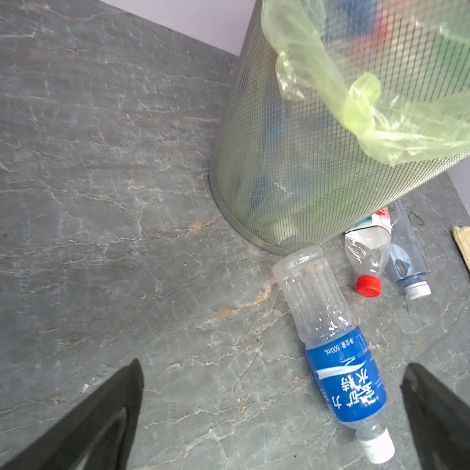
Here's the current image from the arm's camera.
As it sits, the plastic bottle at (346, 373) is 6 cm tall.
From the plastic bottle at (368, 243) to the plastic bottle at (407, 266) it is 8 cm.
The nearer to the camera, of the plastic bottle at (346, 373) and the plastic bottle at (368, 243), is the plastic bottle at (346, 373).
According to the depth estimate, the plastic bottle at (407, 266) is 42 cm from the camera.
